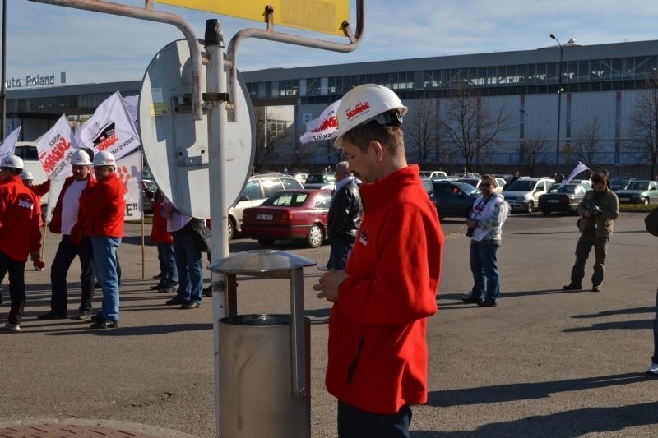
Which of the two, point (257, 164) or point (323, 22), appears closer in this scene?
point (323, 22)

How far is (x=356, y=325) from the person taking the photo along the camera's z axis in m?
3.17

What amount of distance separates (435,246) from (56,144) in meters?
13.7

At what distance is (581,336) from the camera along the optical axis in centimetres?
943

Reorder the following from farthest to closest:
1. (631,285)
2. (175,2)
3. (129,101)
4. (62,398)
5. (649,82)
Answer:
(649,82) → (129,101) → (631,285) → (62,398) → (175,2)

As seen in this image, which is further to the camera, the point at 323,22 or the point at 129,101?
the point at 129,101

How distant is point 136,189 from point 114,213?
18.4 ft

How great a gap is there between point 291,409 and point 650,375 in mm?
4927

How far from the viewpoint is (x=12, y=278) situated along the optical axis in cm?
962

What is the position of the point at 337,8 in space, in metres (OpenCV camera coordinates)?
(0.05, -1.16, 4.71)

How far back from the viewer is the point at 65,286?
34.1ft

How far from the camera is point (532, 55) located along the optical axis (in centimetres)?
7481

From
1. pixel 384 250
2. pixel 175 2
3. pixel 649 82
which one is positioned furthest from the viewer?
pixel 649 82

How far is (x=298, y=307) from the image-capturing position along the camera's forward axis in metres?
3.57

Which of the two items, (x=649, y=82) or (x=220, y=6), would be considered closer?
(x=220, y=6)

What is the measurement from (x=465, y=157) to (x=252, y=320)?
6855 centimetres

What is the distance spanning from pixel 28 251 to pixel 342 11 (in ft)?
20.3

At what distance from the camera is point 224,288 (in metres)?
3.95

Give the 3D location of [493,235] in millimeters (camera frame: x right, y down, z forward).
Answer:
(2231, 224, 11672)

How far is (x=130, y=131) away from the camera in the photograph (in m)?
15.0

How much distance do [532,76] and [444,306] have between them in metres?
66.9

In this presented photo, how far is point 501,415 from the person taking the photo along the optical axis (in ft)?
20.8

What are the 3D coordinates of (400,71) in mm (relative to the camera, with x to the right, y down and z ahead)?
(6620, -13777, 79875)
